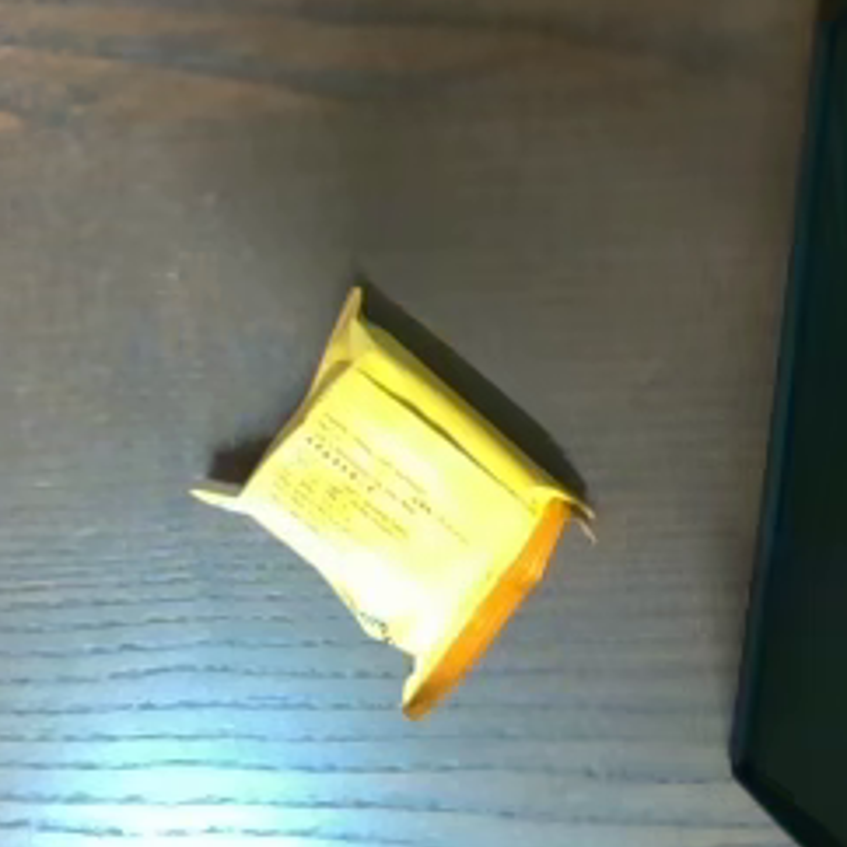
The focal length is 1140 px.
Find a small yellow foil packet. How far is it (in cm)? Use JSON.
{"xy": [397, 491], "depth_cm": 24.2}
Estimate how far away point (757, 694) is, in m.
0.257
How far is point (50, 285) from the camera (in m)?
0.276
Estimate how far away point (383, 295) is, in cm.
27.3
